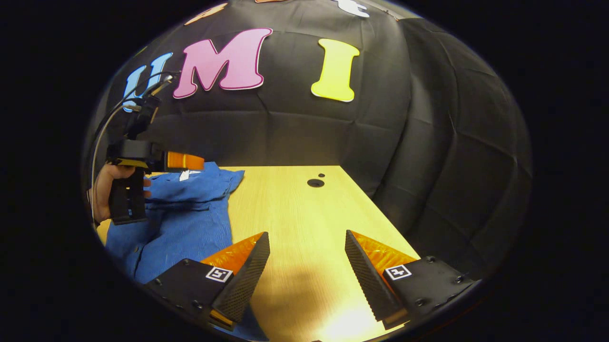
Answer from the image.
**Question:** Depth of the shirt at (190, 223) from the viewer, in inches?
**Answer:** About 9.5 inches.

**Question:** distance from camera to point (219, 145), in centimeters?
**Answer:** About 49.0 centimeters.

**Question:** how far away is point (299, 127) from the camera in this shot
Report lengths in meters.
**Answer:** About 0.515 meters.

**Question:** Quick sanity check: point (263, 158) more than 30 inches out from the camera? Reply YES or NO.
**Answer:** NO.

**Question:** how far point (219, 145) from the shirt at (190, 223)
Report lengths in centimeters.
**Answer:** About 35.2 centimeters.

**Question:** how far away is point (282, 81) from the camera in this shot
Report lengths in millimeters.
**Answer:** About 403 millimeters.

